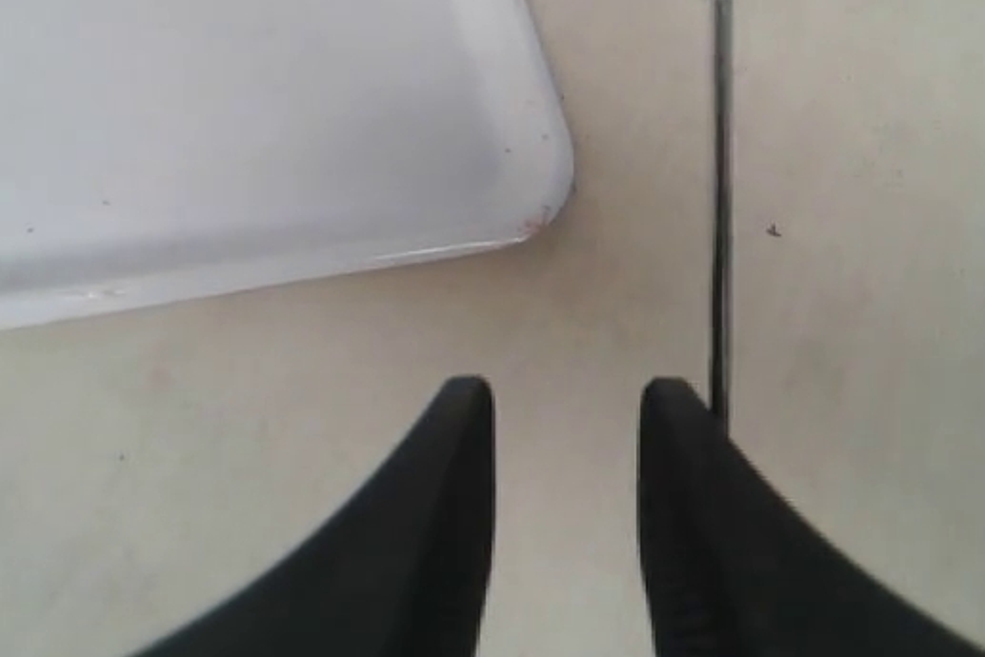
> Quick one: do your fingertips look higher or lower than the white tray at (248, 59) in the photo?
lower
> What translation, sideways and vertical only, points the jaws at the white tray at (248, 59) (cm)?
8.0 cm left and 2.1 cm up
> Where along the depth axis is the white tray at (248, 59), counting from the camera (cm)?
23.5 cm
